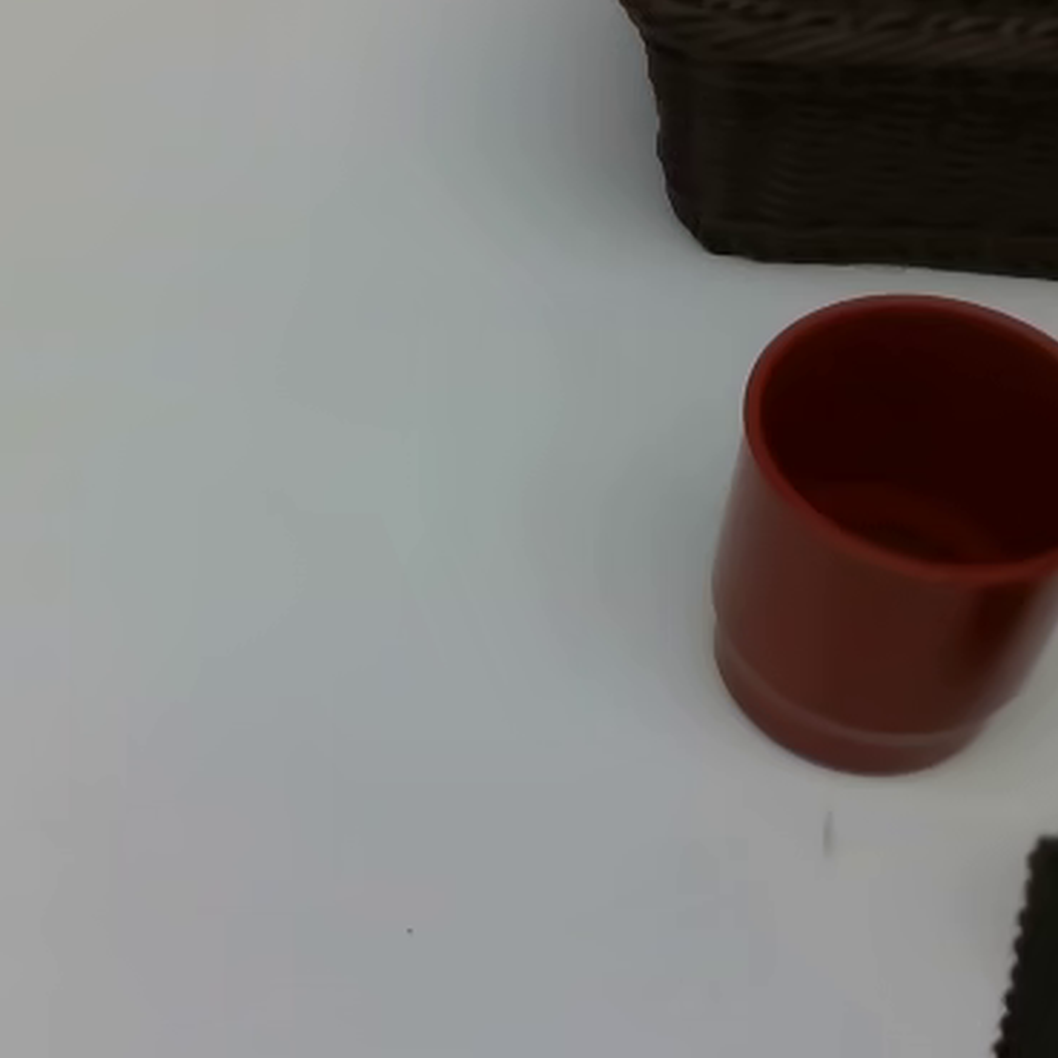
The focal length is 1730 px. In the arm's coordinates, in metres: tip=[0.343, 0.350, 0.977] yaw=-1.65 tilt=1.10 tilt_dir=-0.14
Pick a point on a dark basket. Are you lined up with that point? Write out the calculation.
Dark basket: at (956, 38)
Where the gripper would land, going straight down: below the picture
Gap right in the picture ≈ 0.153 m
Gap up in the picture ≈ 0.303 m
Picture right, in the arm's axes = (cos(yaw), sin(yaw)) = (cos(-1.65), sin(-1.65)) = (-0.079, -0.997)
Picture up, in the arm's axes = (-sin(yaw), cos(yaw)) = (0.997, -0.079)
Move = gap right × picture right + gap up × picture up = 0.153 × (-0.079, -0.997) + 0.303 × (0.997, -0.079) = (0.290, -0.176) m
Target = tip + move = (0.343, 0.350) + (0.290, -0.176) = (0.633, 0.174) m
Length of the move = √(0.290² + (-0.176)²) = 0.339 m
Lined up (within 0.02 m)? 0.339 ≥ 0.02, so no
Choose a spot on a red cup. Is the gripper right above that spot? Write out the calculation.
Red cup: at (924, 526)
Where the gripper would land, going straight down: below the picture
Gap right in the picture ≈ 0.155 m
Gap up in the picture ≈ 0.213 m
Picture right, in the arm's axes = (cos(yaw), sin(yaw)) = (cos(-1.65), sin(-1.65)) = (-0.079, -0.997)
Picture up, in the arm's axes = (-sin(yaw), cos(yaw)) = (0.997, -0.079)
Move = gap right × picture right + gap up × picture up = 0.155 × (-0.079, -0.997) + 0.213 × (0.997, -0.079) = (0.200, -0.171) m
Target = tip + move = (0.343, 0.350) + (0.200, -0.171) = (0.543, 0.179) m
Length of the move = √(0.200² + (-0.171)²) = 0.263 m
Lined up (within 0.02 m)? 0.263 ≥ 0.02, so no
